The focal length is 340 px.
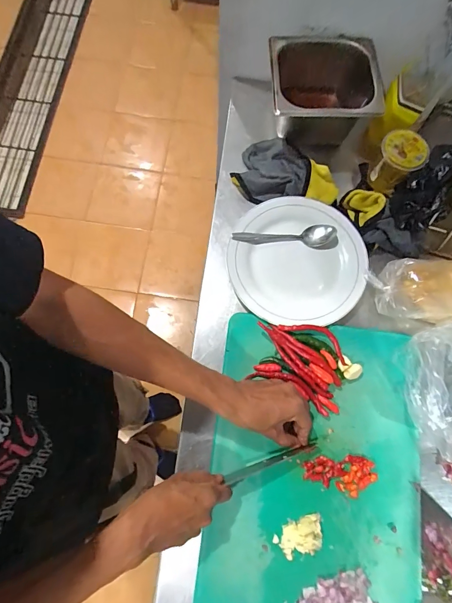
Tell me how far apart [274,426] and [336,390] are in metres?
0.135

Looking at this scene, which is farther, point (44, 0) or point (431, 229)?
point (44, 0)

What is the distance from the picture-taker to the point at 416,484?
18.24 inches

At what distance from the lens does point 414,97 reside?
1.710 feet

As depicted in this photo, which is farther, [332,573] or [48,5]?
[48,5]

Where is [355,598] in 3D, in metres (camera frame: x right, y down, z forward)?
(0.164, 0.376, 0.409)

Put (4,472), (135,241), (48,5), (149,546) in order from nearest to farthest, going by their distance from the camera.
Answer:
1. (4,472)
2. (149,546)
3. (135,241)
4. (48,5)

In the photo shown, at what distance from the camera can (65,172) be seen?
1635 mm

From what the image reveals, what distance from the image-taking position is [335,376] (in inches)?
18.96

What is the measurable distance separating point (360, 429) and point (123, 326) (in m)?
0.368

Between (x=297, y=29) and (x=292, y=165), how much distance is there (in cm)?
20.9

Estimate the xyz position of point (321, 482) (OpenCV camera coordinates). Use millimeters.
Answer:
(133, 253, 459)

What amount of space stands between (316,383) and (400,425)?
0.451 ft

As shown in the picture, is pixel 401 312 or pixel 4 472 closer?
pixel 4 472

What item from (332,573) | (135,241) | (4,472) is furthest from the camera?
(135,241)

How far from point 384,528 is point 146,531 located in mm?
327

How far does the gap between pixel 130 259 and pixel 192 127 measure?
65.7 cm

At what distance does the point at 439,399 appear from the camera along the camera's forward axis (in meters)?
0.469

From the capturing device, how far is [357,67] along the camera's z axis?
1.897ft

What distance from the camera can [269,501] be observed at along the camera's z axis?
453 millimetres

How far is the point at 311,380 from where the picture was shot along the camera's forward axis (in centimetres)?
48.5

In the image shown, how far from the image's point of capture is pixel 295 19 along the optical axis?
1.849ft

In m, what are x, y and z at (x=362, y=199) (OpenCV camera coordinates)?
(0.227, -0.167, 0.577)
